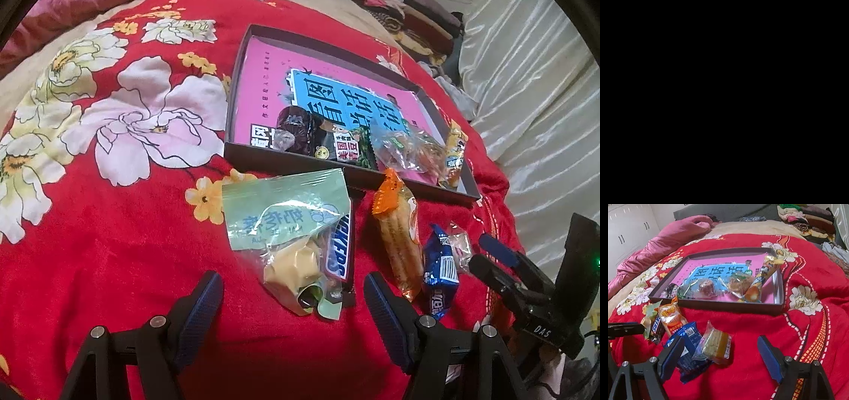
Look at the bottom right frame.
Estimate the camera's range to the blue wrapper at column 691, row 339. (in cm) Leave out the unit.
13.3
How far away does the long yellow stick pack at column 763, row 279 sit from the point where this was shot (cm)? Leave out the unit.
17.2
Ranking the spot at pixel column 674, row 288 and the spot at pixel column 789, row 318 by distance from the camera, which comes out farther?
spot at pixel column 674, row 288
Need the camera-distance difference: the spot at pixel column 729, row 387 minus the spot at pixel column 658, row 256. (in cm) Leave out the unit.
-51.4
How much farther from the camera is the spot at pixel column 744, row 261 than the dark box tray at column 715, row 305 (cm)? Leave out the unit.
12.3
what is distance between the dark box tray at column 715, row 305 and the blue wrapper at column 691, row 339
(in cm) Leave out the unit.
6.5
